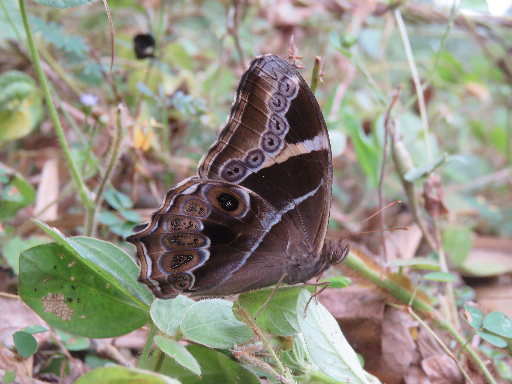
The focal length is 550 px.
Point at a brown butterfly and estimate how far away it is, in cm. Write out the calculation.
Position in the image: (249, 197)
Opposite edges: (192, 293), (311, 90)
Size in the image = sqrt((311 - 192)^2 + (293 - 90)^2) = 235 px
Real size: about 4.5 cm
Depth = focal length * real size / size in the image = 550 * 4.5 / 235 = 10.5 cm
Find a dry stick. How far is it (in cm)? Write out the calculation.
Position in the image: (384, 161)
Opposite edges: (383, 260), (400, 84)
Size in the image = sqrt((400 - 383)^2 + (260 - 84)^2) = 177 px
Real size: about 4.0 cm
Depth = focal length * real size / size in the image = 550 * 4.0 / 177 = 12.4 cm
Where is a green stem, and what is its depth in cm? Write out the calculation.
Position in the image: (416, 80)
Opposite edges: (398, 9), (431, 162)
Size in the image = sqrt((431 - 398)^2 + (162 - 9)^2) = 157 px
Real size: about 4.1 cm
Depth = focal length * real size / size in the image = 550 * 4.1 / 157 = 14.4 cm
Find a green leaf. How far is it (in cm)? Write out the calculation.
Position in the image: (76, 294)
Opposite edges: (19, 262), (138, 327)
Size in the image = sqrt((138 - 19)^2 + (327 - 262)^2) = 136 px
Real size: about 2.2 cm
Depth = focal length * real size / size in the image = 550 * 2.2 / 136 = 8.9 cm
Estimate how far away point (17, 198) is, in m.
0.12
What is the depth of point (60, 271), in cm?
9.2
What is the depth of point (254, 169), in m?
0.10
